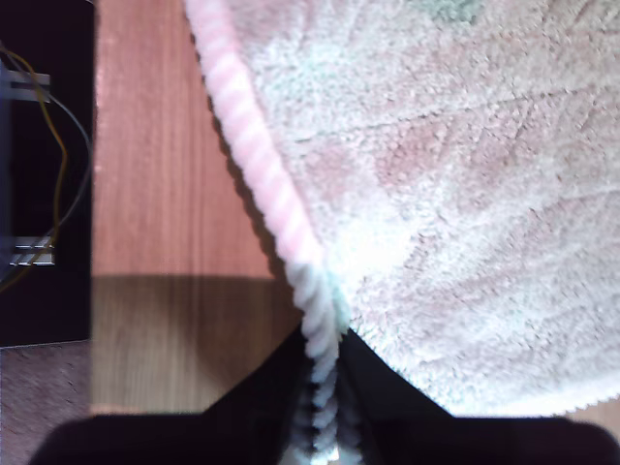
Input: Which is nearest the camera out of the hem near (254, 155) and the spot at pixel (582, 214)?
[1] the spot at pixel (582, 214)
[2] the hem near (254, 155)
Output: 2
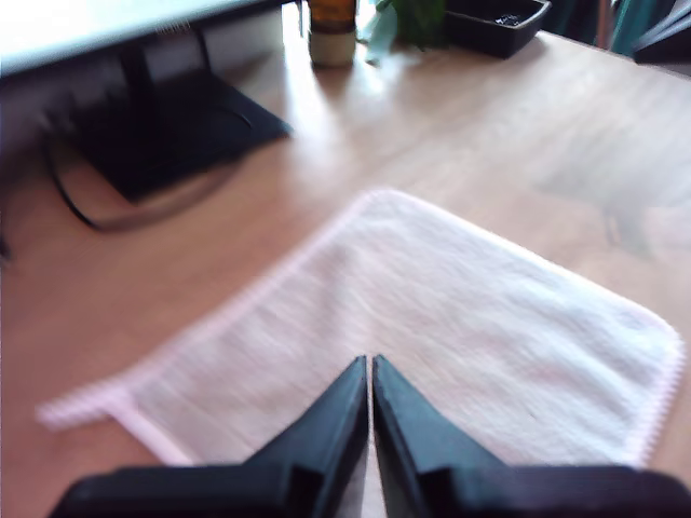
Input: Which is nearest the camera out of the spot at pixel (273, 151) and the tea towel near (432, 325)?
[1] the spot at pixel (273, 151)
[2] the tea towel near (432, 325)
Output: 2
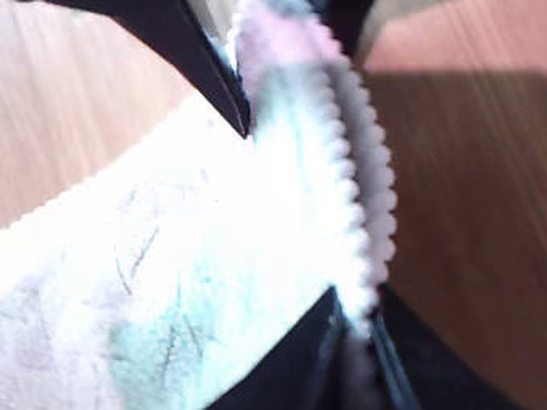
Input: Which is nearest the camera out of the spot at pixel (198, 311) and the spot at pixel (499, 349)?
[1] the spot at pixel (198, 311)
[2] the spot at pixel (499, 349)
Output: 2
